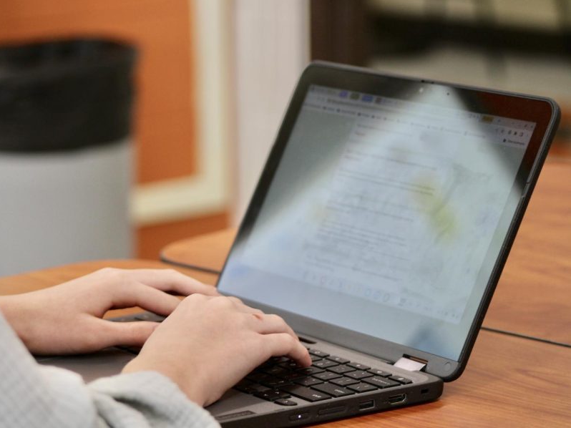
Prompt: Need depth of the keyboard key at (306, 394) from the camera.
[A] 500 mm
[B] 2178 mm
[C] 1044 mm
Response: [C] 1044 mm

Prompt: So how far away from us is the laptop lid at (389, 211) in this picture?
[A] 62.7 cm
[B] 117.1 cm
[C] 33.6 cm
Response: [B] 117.1 cm

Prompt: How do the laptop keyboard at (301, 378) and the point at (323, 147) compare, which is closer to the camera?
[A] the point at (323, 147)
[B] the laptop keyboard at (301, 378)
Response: [B] the laptop keyboard at (301, 378)

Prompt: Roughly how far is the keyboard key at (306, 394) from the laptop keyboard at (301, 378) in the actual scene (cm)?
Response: 3.0 cm

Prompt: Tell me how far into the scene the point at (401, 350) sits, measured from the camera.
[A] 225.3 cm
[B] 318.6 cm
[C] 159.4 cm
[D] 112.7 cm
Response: [D] 112.7 cm

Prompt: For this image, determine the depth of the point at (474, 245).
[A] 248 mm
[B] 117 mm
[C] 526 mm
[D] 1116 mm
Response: [D] 1116 mm

